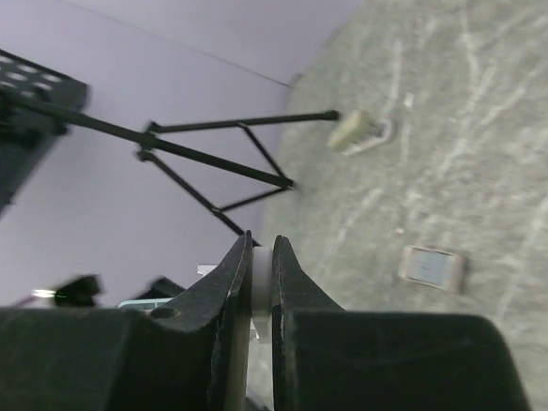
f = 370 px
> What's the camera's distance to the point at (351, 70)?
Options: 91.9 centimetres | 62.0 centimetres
62.0 centimetres
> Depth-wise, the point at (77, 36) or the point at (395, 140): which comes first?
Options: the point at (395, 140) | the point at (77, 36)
the point at (395, 140)
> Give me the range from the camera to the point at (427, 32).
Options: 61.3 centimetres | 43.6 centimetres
43.6 centimetres
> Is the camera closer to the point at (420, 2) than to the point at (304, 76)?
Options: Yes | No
Yes
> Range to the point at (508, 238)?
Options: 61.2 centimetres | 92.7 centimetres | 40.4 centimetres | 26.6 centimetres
26.6 centimetres
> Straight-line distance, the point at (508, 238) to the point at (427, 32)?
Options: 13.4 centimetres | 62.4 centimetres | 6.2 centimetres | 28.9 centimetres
28.9 centimetres
